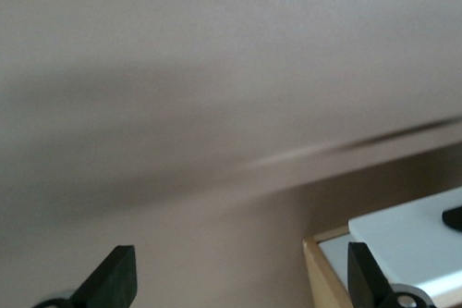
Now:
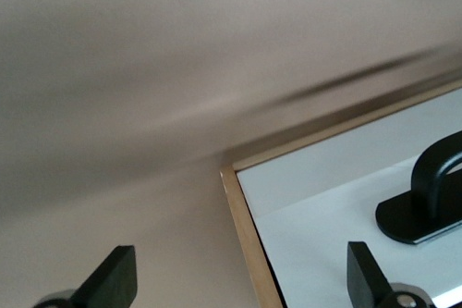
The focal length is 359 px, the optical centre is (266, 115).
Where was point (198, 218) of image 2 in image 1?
[279, 280]
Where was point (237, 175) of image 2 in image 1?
[318, 244]
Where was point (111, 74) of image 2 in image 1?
[238, 159]
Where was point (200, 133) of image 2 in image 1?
[291, 208]
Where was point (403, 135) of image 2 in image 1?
hidden
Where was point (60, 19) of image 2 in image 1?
[213, 120]
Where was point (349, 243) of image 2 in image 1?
on the gripper
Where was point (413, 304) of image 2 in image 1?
on the gripper
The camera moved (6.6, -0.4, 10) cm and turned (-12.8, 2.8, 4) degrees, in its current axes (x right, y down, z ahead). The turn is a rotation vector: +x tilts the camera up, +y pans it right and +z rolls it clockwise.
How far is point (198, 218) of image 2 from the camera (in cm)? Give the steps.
In image 1: (279, 280)
Lens distortion: small
Without the rotation = (279, 280) rotated by (12.8, -2.8, -4) degrees = (269, 190)
Shift in x = 269 - 198 = 71 px
Pixels from centre = 269 - 266 = 3 px
Depth = (focal length · move right - pixels from centre · move ahead) / shift = (359 · 6.6 - 3 · 10) / 71 = (2369.4 - 30) / 71 = 2339.4 / 71 = 32.9 cm
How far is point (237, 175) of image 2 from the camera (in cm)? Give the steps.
In image 1: (318, 244)
Lens distortion: small
Without the rotation = (318, 244) rotated by (12.8, -2.8, -4) degrees = (304, 155)
Shift in x = 304 - 237 = 67 px
Pixels from centre = 304 - 266 = 38 px
Depth = (focal length · move right - pixels from centre · move ahead) / shift = (359 · 6.6 - 38 · 10) / 67 = (2369.4 - 380) / 67 = 1989.4 / 67 = 29.7 cm
